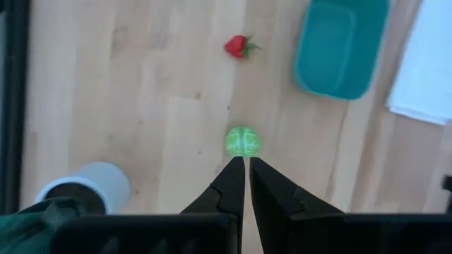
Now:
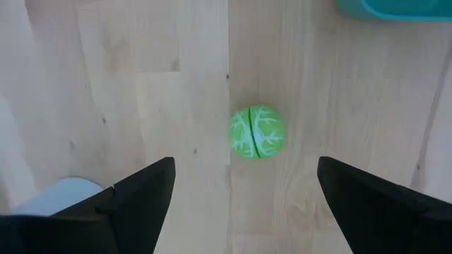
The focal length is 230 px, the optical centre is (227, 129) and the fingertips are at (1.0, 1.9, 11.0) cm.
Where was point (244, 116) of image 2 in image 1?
[238, 131]
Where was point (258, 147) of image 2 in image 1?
[245, 149]
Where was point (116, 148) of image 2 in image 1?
[144, 144]
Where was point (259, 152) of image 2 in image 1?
[245, 152]
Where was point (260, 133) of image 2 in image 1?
[246, 142]
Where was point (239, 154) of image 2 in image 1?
[232, 153]
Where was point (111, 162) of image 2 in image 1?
[136, 153]
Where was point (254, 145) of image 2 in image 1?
[242, 148]
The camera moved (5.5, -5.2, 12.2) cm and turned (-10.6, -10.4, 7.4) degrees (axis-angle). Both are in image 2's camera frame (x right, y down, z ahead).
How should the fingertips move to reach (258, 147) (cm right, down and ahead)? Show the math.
Match in image 1: (245, 149)
Lens distortion: small
Without the rotation = (245, 149) rotated by (10.6, 10.4, -7.4) degrees = (288, 101)
Disparity in y = 101 − 147 = -46 px
Pixels from centre = 101 − 129 = -28 px
Depth = (focal length × move down − pixels from centre × move ahead) / disparity = (230 × (-5.2) − (-28) × 12.2) / (-46) = (-1196 − (-341.6)) / (-46) = -854.4 / (-46) = 18.6 cm
Right of the camera = (x − centre x) × depth / focal length = (258 − 227) × 18.6 / 230 = 2.5 cm
Down from the camera = (y − centre y) × depth / focal length = (147 − 129) × 18.6 / 230 = 1.5 cm
Offset = (right, down, depth) − fingertips = (2.5, 1.5, 18.6) − (1.0, 1.9, 11.0) = (1.5, -0.4, 7.6) cm
Between the fingers? no
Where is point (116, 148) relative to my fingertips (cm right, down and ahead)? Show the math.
Match in image 1: (144, 144)
Lens distortion: small
Without the rotation = (144, 144) rotated by (10.6, 10.4, -7.4) degrees = (188, 109)
Disparity in x = 188 − 116 = 72 px
Pixels from centre = 188 − 227 = -39 px
Depth = (focal length × move right − pixels from centre × move ahead) / disparity = (230 × 5.5 − (-39) × 12.2) / 72 = (1265 − (-475.8)) / 72 = 1740.8 / 72 = 24.2 cm
Right of the camera = (x − centre x) × depth / focal length = (116 − 227) × 24.2 / 230 = -11.7 cm
Down from the camera = (y − centre y) × depth / focal length = (148 − 129) × 24.2 / 230 = 2.0 cm
Offset = (right, down, depth) − fingertips = (-11.7, 2.0, 24.2) − (1.0, 1.9, 11.0) = (-12.7, 0.1, 13.2) cm
Between the fingers? no
